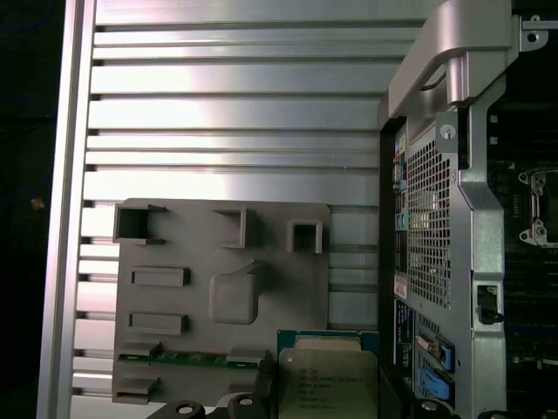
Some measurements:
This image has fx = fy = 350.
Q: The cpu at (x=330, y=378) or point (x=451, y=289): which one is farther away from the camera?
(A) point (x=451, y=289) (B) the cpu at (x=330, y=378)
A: A
